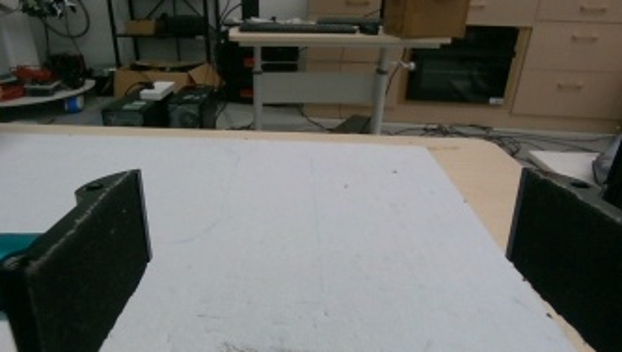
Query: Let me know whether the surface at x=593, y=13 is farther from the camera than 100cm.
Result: yep
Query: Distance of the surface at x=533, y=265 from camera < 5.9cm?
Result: nope
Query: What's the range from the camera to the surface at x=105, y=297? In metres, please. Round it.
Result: 0.07m
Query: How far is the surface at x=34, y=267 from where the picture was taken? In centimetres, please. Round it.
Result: 5cm
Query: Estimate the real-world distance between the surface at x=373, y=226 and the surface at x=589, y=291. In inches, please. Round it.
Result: 9in
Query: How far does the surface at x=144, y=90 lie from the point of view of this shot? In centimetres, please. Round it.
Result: 172cm
